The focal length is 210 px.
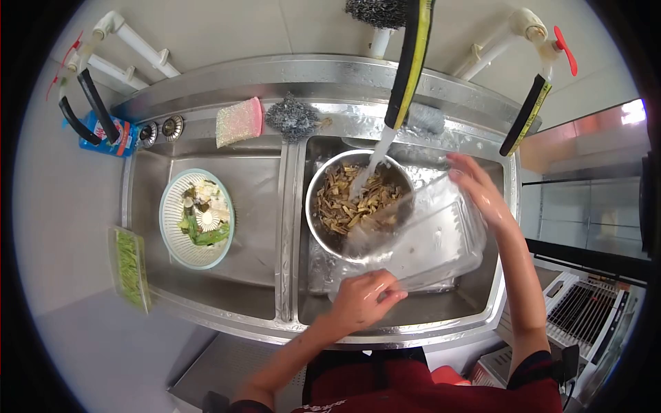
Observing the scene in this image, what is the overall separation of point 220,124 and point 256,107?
0.09 metres

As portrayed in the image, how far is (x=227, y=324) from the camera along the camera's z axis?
0.41 meters

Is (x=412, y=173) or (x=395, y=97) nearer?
(x=395, y=97)

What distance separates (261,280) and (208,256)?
0.19 m

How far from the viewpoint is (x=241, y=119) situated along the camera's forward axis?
15.29 inches

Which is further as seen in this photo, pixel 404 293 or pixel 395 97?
pixel 404 293

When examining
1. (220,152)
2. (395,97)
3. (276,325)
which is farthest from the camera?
(220,152)

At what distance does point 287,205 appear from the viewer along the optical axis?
0.41m

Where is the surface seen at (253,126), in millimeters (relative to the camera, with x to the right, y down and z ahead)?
(-168, -162, 390)

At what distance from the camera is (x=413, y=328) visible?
1.356 ft

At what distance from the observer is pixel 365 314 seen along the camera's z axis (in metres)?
0.24

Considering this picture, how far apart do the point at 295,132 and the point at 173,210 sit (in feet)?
1.68

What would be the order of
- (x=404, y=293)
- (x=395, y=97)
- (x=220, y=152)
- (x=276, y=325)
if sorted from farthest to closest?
(x=220, y=152) → (x=276, y=325) → (x=404, y=293) → (x=395, y=97)

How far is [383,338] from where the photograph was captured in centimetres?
40.7

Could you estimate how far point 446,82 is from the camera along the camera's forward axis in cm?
30.4

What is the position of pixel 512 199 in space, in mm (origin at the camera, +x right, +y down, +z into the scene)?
(468, -15, 411)

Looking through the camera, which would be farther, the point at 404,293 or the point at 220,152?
the point at 220,152

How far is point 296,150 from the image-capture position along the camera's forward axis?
406 millimetres

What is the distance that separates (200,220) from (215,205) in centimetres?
9.0

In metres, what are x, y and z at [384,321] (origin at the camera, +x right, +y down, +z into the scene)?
(0.126, 0.296, 0.470)

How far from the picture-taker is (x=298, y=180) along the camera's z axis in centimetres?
41.1

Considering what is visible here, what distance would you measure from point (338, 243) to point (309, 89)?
40.2cm

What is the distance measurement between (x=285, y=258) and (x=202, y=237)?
14.97 inches
